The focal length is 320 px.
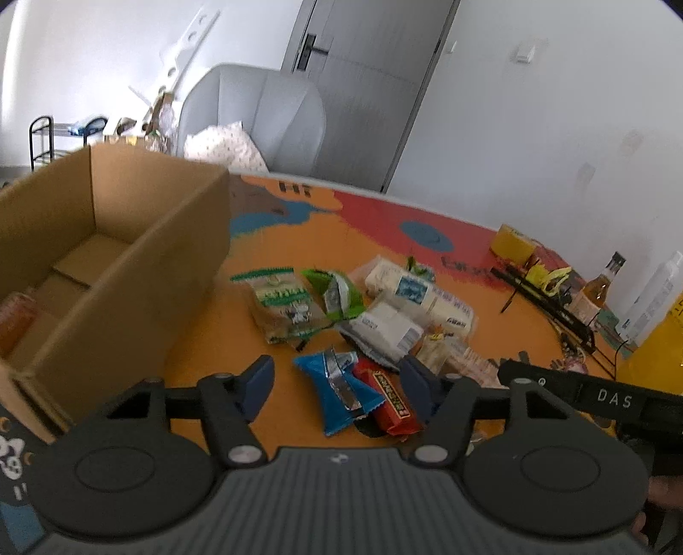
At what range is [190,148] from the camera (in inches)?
31.21

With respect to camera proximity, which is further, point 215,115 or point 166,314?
point 215,115

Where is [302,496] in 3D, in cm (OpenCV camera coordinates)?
(-0.6, 3.8, 4.7)

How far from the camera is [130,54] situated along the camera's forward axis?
1.192 m

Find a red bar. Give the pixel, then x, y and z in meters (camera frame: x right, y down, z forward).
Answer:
(390, 403), at (0.036, 0.080, 0.205)

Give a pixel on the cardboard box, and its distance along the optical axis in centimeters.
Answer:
(128,273), 12.0 centimeters

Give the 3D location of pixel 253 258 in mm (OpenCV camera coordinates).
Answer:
(-87, -28, 319)

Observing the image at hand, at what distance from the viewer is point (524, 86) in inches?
36.05

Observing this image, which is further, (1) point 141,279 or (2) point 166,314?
(2) point 166,314

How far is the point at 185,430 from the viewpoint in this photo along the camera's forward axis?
0.537 feet

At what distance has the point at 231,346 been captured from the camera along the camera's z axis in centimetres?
22.7

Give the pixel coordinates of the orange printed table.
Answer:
(264, 418)

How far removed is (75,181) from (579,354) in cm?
64.1

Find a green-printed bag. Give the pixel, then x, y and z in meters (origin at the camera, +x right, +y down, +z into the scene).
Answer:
(286, 303), at (-0.041, 0.014, 0.249)

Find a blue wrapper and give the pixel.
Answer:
[324, 392]

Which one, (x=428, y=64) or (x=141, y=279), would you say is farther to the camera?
(x=428, y=64)

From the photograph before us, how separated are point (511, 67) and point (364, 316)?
1.410 meters

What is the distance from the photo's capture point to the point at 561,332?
15.46 inches

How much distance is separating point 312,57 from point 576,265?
170.7 centimetres

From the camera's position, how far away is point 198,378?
19.7cm

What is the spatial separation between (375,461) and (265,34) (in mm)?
2004

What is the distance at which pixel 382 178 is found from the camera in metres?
2.096
